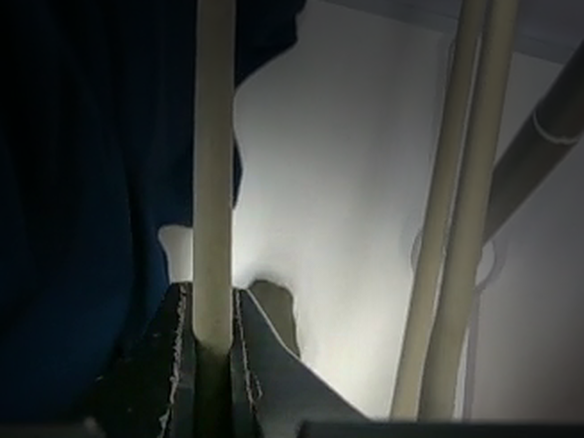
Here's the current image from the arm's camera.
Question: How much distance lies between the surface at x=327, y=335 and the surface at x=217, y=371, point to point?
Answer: I get 43.4 cm.

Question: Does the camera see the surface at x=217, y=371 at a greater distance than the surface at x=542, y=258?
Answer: no

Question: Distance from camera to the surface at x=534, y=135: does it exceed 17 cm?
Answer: yes

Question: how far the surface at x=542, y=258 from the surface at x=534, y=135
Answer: That's roughly 26.1 cm.

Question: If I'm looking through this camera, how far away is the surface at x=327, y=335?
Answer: I'd say 53.5 cm.

